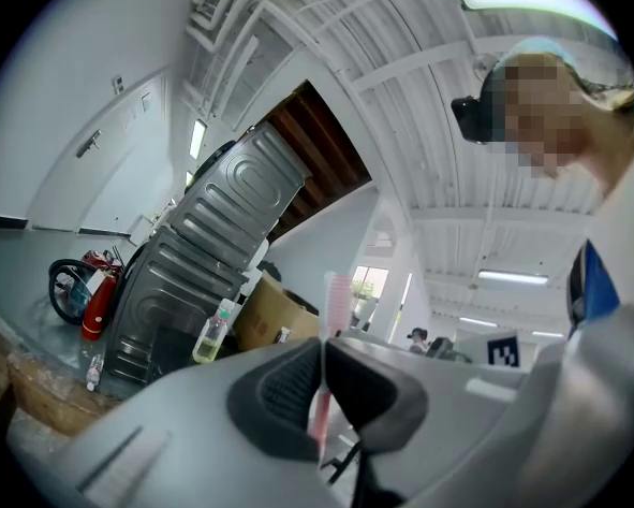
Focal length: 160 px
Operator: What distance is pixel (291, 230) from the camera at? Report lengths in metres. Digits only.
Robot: 2.5
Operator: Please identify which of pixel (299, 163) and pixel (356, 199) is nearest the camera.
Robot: pixel (299, 163)
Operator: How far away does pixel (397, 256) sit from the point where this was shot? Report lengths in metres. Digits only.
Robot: 2.2
